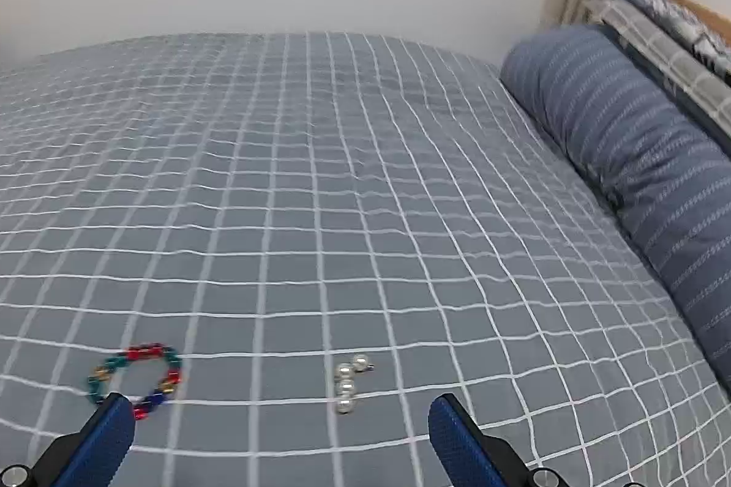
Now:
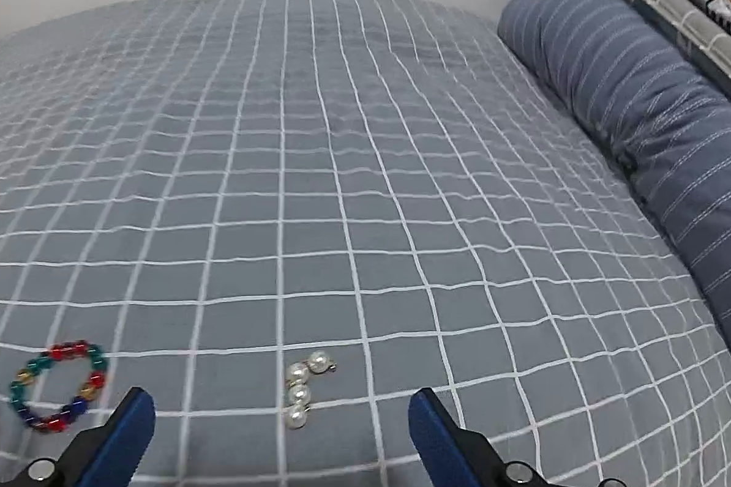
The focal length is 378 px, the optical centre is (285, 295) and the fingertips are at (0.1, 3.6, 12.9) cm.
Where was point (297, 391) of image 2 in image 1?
[345, 384]
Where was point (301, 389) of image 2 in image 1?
[348, 382]
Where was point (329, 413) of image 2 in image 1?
[369, 401]
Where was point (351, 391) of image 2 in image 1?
[385, 385]
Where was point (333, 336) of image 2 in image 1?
[369, 344]
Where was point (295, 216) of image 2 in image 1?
[331, 248]
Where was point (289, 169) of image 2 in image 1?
[322, 208]
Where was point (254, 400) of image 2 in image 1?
[310, 392]
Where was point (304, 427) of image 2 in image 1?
[351, 412]
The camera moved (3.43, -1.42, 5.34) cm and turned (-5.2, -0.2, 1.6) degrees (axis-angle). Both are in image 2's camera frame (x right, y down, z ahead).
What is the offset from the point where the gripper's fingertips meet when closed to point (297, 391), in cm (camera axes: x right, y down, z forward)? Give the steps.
Same point in image 1: (345, 384)
Lens distortion: small
Corrected for the turn = (345, 384) rotated by (5.2, 0.2, -1.6) degrees = (347, 347)
Shift in x = 347 − 297 = 50 px
Pixels from centre = 347 − 285 = 62 px
Depth = (focal length × move right − pixels from centre × move ahead) ÷ shift = (378 × 3.43 − 62 × 5.34) ÷ 50 = (1296.54 − 331.08) ÷ 50 = 965.46 ÷ 50 = 19.3 cm
Right of the camera = (x − centre x) × depth ÷ focal length = (297 − 285) × 19.3 ÷ 378 = 0.6 cm
Down from the camera = (y − centre y) × depth ÷ focal length = (391 − 295) × 19.3 ÷ 378 = 4.9 cm
From the fingertips = (right, down, depth) − fingertips = (0.6, 4.9, 19.3) − (0.1, 3.6, 12.9) = (0.5, 1.3, 6.4) cm
Would closing now pinch that exact spot? no
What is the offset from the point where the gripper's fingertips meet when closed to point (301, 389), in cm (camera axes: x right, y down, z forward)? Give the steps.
Same point in image 1: (348, 382)
Lens distortion: small
Corrected for the turn = (348, 382) rotated by (5.2, 0.2, -1.6) degrees = (350, 345)
Shift in x = 350 − 301 = 49 px
Pixels from centre = 350 − 285 = 65 px
Depth = (focal length × move right − pixels from centre × move ahead) ÷ shift = (378 × 3.43 − 65 × 5.34) ÷ 49 = (1296.54 − 347.1) ÷ 49 = 949.44 ÷ 49 = 19.4 cm
Right of the camera = (x − centre x) × depth ÷ focal length = (301 − 285) × 19.4 ÷ 378 = 0.8 cm
Down from the camera = (y − centre y) × depth ÷ focal length = (389 − 295) × 19.4 ÷ 378 = 4.8 cm
From the fingertips = (right, down, depth) − fingertips = (0.8, 4.8, 19.4) − (0.1, 3.6, 12.9) = (0.7, 1.2, 6.5) cm
Would closing now pinch that exact spot? no
